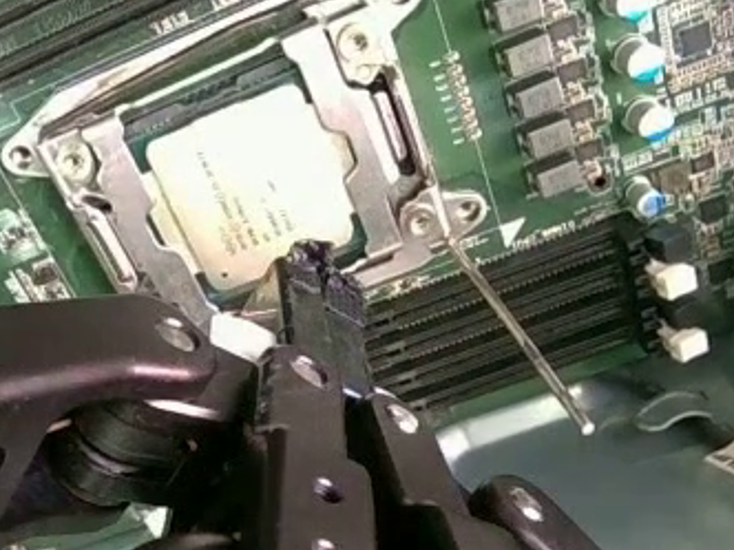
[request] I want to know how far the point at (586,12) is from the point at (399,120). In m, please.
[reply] 0.047
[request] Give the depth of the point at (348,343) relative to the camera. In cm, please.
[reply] 14.7
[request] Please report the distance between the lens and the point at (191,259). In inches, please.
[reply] 8.4
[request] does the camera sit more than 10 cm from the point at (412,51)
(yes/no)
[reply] yes
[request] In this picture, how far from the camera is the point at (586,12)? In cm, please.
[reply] 20.8
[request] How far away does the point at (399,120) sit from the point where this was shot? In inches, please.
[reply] 8.2
